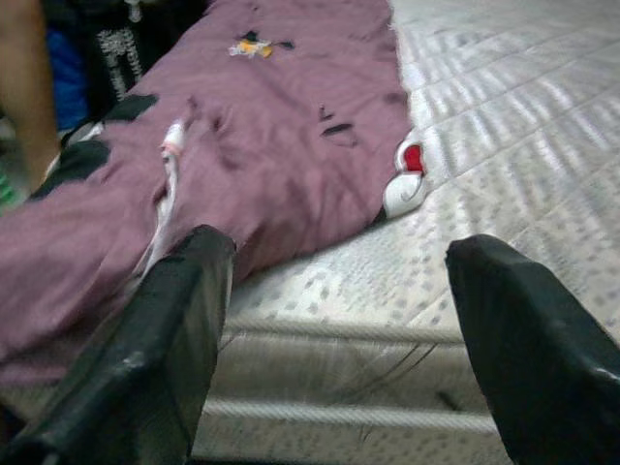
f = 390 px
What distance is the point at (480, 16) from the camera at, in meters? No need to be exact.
0.99 m
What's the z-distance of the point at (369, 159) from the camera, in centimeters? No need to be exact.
41 cm
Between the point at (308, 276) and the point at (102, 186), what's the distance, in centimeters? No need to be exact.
21 cm
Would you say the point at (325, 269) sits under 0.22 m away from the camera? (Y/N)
N
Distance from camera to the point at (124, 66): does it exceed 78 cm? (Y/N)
Y
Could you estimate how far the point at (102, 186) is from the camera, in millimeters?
369 mm
